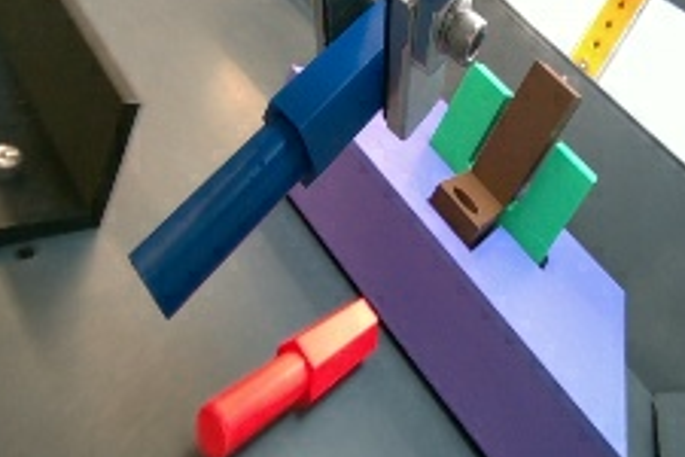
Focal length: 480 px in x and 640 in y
required jaw opening for the red peg - 23 millimeters
width across the green block located at (479, 99) - 31 millimeters
lens-to-red peg distance - 195 millimeters
